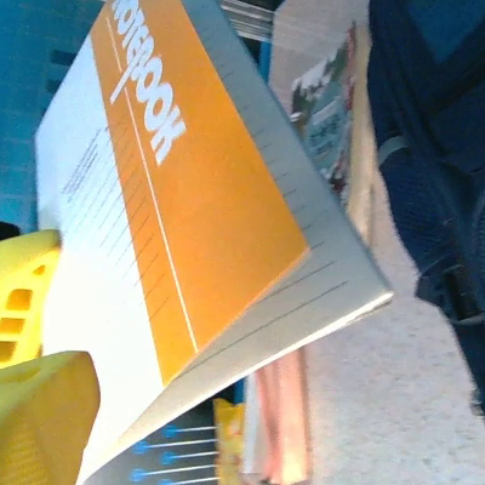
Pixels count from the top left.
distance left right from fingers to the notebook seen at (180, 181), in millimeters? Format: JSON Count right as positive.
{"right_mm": -42}
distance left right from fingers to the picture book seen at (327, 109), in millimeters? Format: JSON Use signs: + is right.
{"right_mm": 23}
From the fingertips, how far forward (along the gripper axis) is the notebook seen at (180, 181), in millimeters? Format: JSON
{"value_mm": 72}
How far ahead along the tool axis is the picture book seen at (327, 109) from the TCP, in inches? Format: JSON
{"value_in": 17.1}
